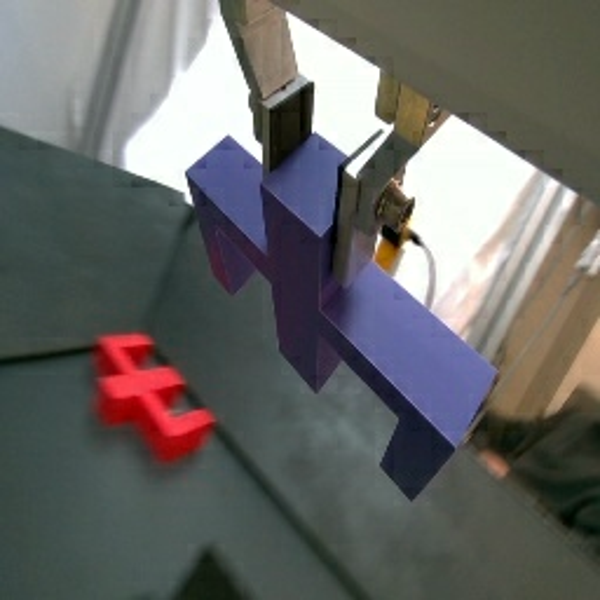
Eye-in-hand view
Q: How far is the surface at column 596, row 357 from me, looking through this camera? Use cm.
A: About 160.9 cm.
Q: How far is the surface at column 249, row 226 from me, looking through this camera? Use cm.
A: About 17.4 cm.
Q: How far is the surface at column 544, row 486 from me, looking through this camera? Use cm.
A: About 136.9 cm.
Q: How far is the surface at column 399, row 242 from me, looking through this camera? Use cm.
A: About 56.3 cm.
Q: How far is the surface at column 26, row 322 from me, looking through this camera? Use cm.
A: About 42.0 cm.
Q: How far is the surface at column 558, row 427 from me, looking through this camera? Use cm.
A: About 134.6 cm.
